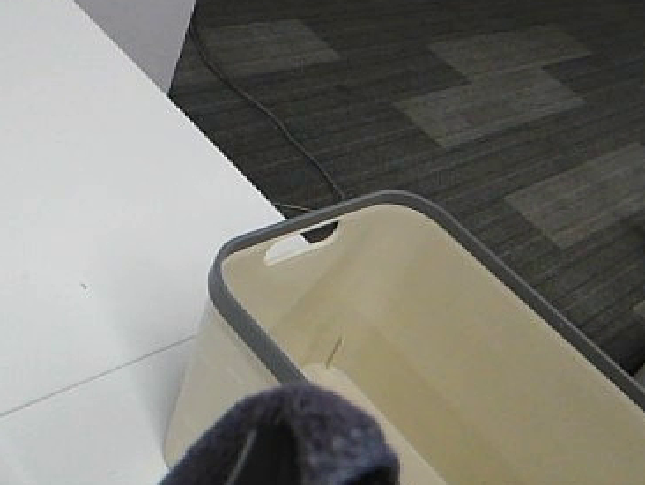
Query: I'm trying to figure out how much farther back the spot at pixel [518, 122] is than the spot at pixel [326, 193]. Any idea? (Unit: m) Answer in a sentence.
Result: The gap is 0.74 m.
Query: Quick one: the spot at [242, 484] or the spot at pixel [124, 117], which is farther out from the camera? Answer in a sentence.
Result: That would be the spot at pixel [124, 117].
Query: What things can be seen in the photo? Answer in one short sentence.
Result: There is a cream bin with a grey rim, a white table, a carpeted floor, a cable and a dark fuzzy object.
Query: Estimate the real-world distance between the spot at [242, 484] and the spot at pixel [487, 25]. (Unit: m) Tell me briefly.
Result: Straight line: 3.83 m.
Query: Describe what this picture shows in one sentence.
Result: A cream-colored bin with a grey rim sits by a white tabletop above a dark patterned carpet, with a dark, fuzzy object in the foreground.
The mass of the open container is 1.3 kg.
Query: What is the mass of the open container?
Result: 1.3 kg
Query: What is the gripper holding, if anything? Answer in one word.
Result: Unclear
